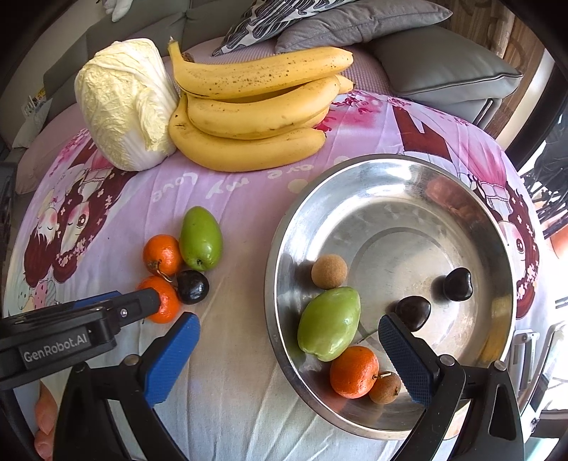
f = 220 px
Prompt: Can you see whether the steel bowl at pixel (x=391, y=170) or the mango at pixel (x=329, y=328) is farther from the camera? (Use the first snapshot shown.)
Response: The steel bowl.

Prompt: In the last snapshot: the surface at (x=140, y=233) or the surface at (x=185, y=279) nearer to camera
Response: The surface at (x=185, y=279).

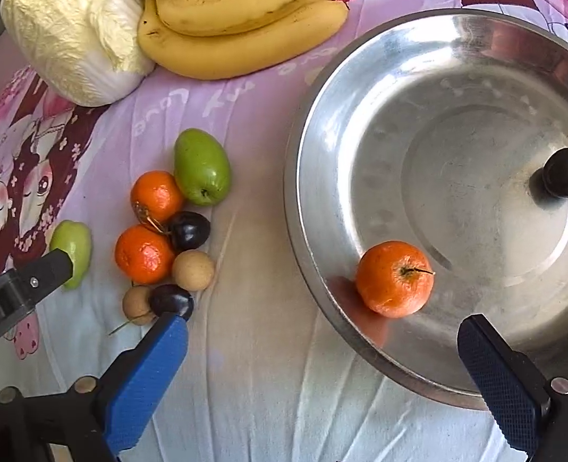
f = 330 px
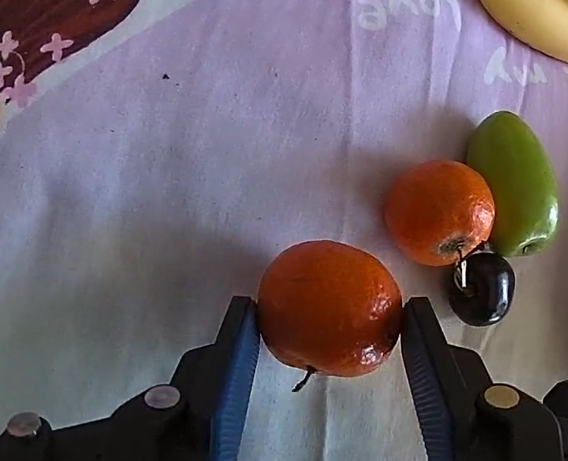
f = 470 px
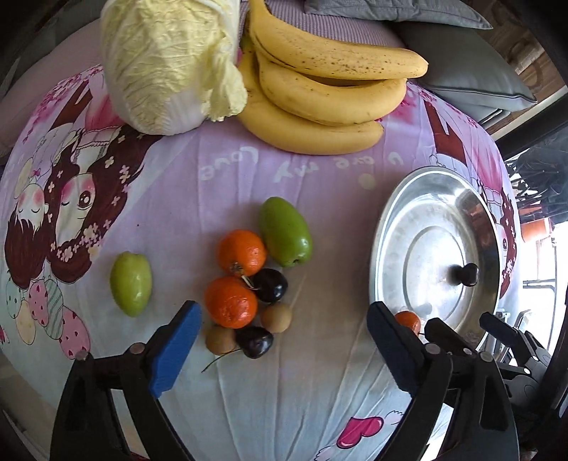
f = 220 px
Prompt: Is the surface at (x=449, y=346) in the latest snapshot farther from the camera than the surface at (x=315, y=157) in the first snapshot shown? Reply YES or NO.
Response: NO.

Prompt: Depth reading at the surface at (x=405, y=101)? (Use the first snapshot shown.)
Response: 274 millimetres.

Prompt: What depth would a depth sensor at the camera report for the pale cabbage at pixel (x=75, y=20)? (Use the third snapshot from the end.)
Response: 161 millimetres.

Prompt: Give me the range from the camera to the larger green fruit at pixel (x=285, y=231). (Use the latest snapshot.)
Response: 159 millimetres.

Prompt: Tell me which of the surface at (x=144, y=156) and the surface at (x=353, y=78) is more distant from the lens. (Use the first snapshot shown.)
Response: The surface at (x=353, y=78).

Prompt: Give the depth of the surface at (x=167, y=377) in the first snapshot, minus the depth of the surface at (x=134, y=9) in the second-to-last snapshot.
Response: -72 millimetres.

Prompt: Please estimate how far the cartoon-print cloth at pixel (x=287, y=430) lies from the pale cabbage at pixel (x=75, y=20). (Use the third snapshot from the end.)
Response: 300 millimetres.

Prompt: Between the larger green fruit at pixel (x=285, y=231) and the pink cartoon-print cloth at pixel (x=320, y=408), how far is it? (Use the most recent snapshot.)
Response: 170 millimetres.

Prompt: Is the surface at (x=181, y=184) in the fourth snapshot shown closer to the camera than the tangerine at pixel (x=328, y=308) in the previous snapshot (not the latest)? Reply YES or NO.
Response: NO.

